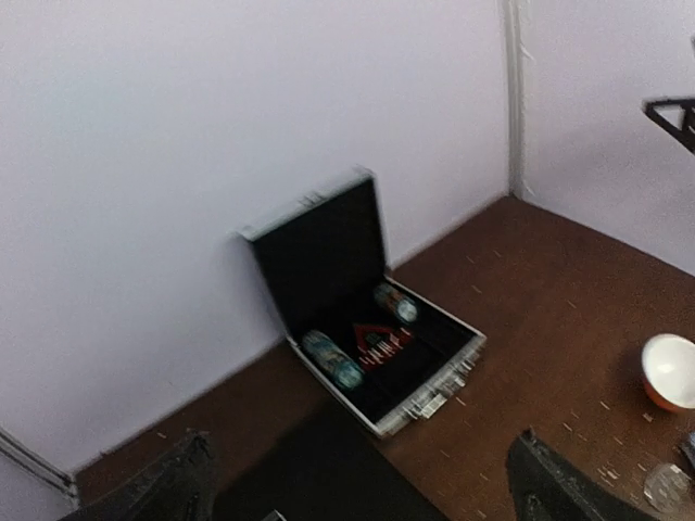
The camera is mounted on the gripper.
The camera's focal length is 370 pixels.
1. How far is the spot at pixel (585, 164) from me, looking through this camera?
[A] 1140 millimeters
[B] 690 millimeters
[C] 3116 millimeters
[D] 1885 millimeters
[B] 690 millimeters
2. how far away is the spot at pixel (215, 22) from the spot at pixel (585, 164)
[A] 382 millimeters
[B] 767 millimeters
[B] 767 millimeters
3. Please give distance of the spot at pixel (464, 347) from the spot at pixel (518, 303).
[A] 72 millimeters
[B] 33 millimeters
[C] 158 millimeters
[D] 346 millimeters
[C] 158 millimeters
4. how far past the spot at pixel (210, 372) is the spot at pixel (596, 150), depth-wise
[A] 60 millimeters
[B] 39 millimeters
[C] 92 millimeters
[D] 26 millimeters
[C] 92 millimeters
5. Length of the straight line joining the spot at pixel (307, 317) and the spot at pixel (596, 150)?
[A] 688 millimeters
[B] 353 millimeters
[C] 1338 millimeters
[A] 688 millimeters
